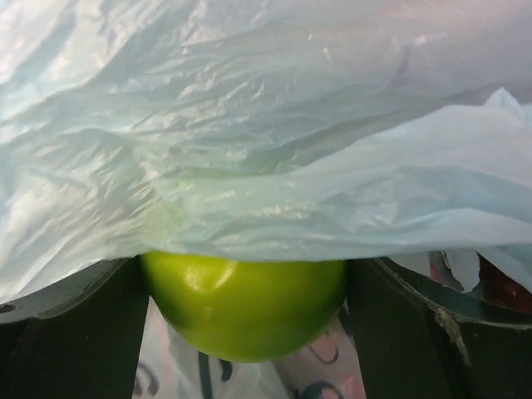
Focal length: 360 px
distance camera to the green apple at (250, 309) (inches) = 4.3
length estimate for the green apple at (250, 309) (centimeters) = 6.0
